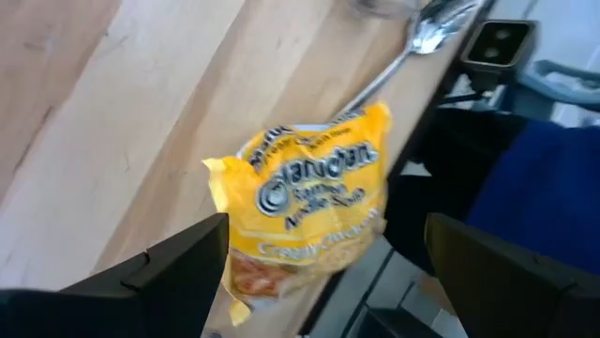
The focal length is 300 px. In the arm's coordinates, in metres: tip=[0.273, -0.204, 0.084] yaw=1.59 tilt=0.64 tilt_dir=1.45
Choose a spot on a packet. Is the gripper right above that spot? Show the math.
Packet: pixel (298, 189)
Going straight down, the gripper lands at: (251, 170)
Gap right in the picture ≈ 0.024 m
Gap up in the picture ≈ -0.015 m
Picture right, in the arm's axes = (cos(yaw), sin(yaw)) = (cos(1.59), sin(1.59)) = (-0.019, 1.000)
Picture up, in the arm's axes = (-sin(yaw), cos(yaw)) = (-1.000, -0.019)
Move = gap right × picture right + gap up × picture up = 0.024 × (-0.019, 1.000) + (-0.015) × (-1.000, -0.019) = (0.015, 0.024) m
Goal = tip + move = (0.273, -0.204) + (0.015, 0.024) = (0.288, -0.180) m
Length of the move = √(0.015² + 0.024²) = 0.028 m
Lined up (within 0.02 m)? 0.028 ≥ 0.02, so no
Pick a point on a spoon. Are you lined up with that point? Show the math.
Spoon: pixel (436, 23)
Going straight down, the gripper lands at: (251, 170)
Gap right in the picture ≈ 0.171 m
Gap up in the picture ≈ 0.070 m
Picture right, in the arm's axes = (cos(yaw), sin(yaw)) = (cos(1.59), sin(1.59)) = (-0.019, 1.000)
Picture up, in the arm's axes = (-sin(yaw), cos(yaw)) = (-1.000, -0.019)
Move = gap right × picture right + gap up × picture up = 0.171 × (-0.019, 1.000) + 0.070 × (-1.000, -0.019) = (-0.073, 0.170) m
Goal = tip + move = (0.273, -0.204) + (-0.073, 0.170) = (0.200, -0.034) m
Length of the move = √((-0.073)² + 0.170²) = 0.185 m
Lined up (within 0.02 m)? 0.185 ≥ 0.02, so no
